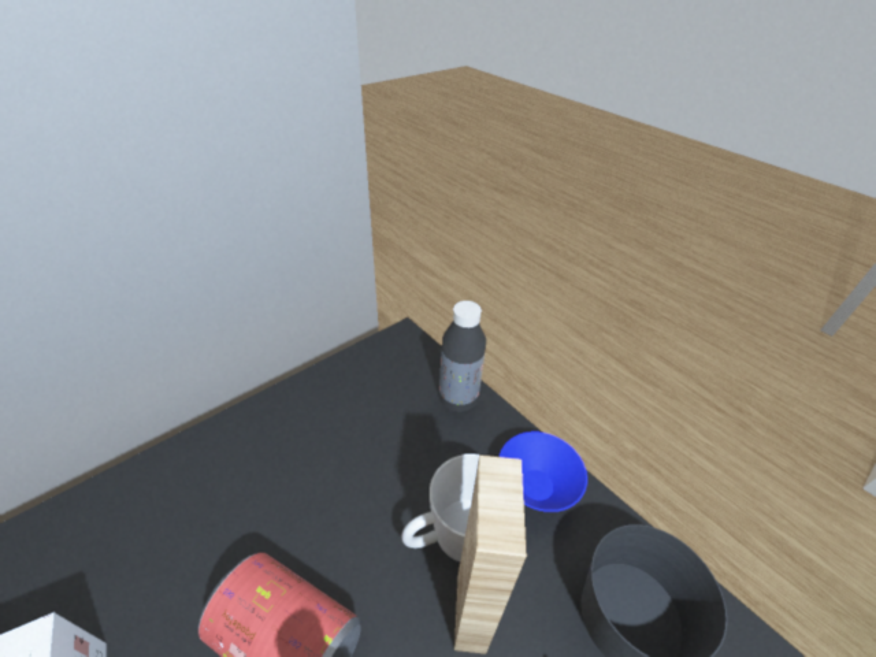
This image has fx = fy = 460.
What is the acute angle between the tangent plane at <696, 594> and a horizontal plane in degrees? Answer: 83
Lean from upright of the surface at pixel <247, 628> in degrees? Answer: 64
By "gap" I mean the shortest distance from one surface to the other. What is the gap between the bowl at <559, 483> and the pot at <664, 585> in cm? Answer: 4.9
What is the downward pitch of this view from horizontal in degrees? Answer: 43
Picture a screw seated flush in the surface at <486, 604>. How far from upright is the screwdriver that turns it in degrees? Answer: 90
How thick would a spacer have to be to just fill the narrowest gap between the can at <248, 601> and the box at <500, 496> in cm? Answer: 8.0
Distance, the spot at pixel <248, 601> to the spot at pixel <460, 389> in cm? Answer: 30.1
